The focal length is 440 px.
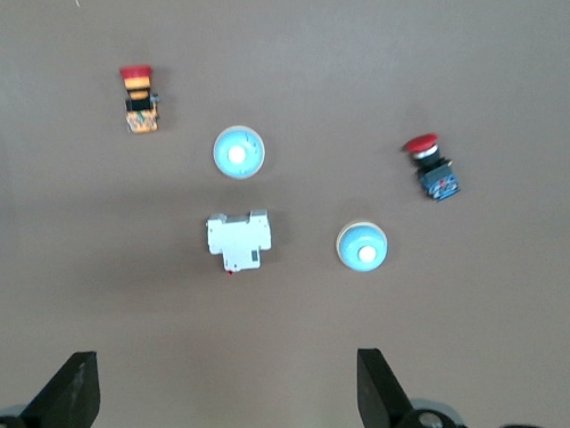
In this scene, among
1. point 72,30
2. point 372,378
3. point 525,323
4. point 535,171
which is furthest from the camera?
point 525,323

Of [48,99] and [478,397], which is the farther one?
[478,397]

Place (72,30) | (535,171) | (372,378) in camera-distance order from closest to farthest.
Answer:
(372,378) < (72,30) < (535,171)

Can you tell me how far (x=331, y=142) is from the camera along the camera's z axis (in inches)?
21.89

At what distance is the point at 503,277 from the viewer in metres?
0.606

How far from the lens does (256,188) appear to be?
0.566 metres

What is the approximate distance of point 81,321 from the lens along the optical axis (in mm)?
599

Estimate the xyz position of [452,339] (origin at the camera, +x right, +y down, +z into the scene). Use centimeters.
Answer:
(22.9, 17.2, 62.5)

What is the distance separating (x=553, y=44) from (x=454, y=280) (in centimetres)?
31.4

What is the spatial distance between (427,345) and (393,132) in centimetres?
29.8

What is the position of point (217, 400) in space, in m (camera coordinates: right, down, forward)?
(-0.097, 0.267, 0.635)

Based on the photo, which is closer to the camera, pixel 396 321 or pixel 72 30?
pixel 72 30

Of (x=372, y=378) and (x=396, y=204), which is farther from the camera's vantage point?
(x=396, y=204)

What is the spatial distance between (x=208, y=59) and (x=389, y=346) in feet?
1.481

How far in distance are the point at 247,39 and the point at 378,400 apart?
1.577 feet

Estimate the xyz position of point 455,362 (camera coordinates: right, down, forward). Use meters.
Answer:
(0.236, 0.206, 0.633)

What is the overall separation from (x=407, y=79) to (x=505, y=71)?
0.118m

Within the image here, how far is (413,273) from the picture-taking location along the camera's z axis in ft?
1.971

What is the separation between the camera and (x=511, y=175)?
57.4 centimetres

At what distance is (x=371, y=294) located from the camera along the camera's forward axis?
606 mm

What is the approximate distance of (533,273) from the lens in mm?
607

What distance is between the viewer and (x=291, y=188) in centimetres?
56.8

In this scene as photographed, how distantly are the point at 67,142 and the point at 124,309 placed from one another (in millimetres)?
236
